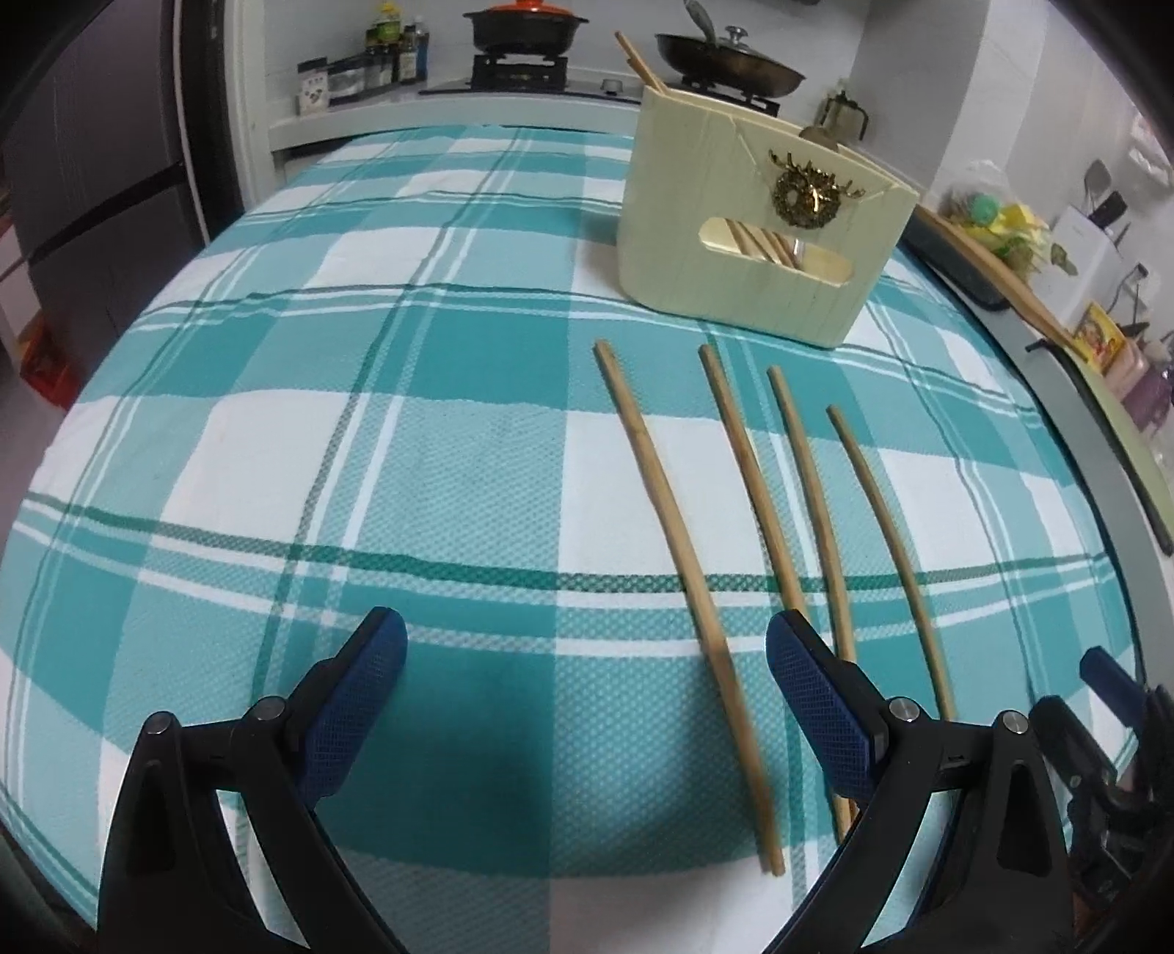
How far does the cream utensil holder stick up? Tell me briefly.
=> In this pose, the height of the cream utensil holder is 12.0 centimetres.
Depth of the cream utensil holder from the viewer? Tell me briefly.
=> The cream utensil holder lies at roughly 17.1 centimetres from the camera.
